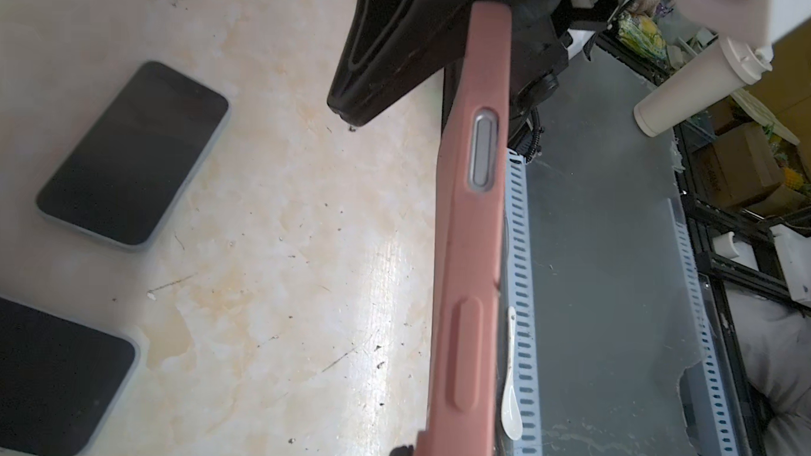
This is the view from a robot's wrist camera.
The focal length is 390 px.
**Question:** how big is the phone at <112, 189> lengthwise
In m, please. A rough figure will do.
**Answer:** 0.15 m

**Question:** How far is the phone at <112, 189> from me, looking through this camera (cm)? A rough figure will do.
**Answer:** 29 cm

